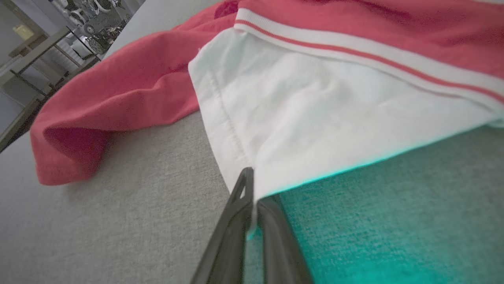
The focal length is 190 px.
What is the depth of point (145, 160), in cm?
13.5
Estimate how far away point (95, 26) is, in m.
2.41
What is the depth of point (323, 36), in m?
0.12
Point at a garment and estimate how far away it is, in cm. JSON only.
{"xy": [132, 94], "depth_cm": 13.3}
